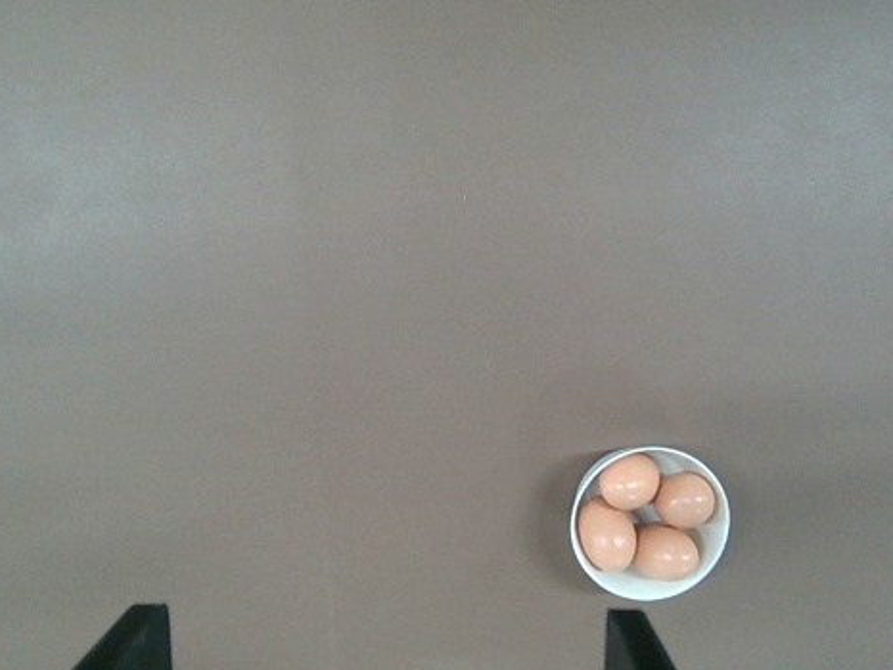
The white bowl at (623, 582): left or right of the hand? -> right
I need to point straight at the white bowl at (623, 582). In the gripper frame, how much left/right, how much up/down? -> right 15.0 centimeters / down 15.6 centimeters
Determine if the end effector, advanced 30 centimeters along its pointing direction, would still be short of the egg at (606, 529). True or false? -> true
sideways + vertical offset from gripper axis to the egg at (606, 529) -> right 13.4 centimeters / down 11.2 centimeters
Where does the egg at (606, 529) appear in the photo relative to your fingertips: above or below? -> above
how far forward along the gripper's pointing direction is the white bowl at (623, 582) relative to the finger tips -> 37.5 centimeters
